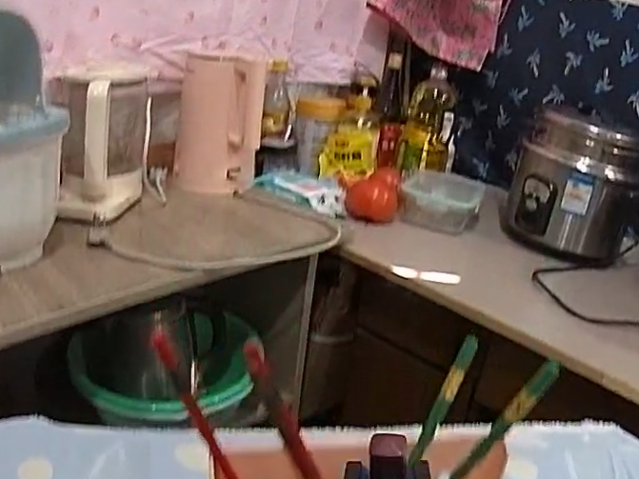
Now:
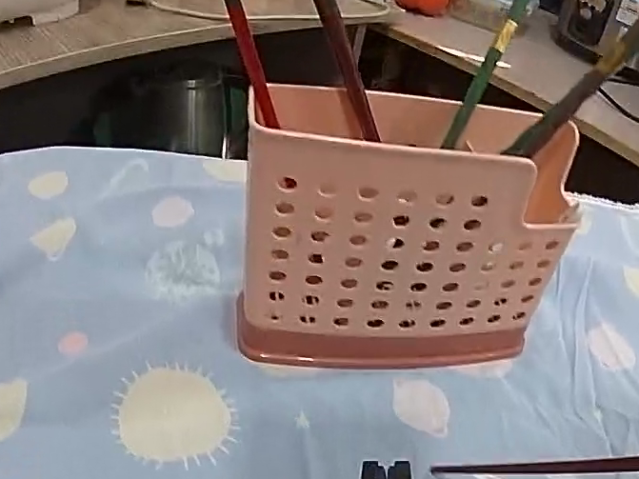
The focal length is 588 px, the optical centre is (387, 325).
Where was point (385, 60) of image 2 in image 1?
[340, 271]
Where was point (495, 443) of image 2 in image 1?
out of view
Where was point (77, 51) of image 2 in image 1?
[45, 316]
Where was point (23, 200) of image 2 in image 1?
out of view
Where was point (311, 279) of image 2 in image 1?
out of view
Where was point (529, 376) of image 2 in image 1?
out of view
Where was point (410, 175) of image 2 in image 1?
out of view
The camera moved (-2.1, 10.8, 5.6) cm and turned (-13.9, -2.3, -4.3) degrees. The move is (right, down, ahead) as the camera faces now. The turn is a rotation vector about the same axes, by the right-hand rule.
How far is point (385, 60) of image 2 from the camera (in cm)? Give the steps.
Same point in image 1: (340, 271)
Lens distortion: too large to triangulate
Depth by eye ≈ 97.3 cm
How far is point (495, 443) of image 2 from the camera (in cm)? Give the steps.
Same point in image 1: out of view, so can't triangulate
Depth by eye ≈ 32.5 cm
